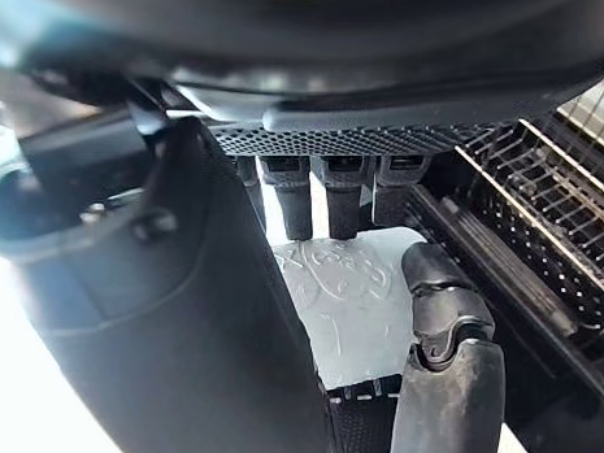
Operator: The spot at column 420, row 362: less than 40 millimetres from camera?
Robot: No.
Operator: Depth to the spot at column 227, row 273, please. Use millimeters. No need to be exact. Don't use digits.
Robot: Sixty-four millimetres.
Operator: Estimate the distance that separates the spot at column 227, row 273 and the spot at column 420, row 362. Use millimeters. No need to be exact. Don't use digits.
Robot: Sixty-nine millimetres.
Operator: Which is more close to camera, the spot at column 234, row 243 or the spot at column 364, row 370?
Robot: The spot at column 234, row 243.
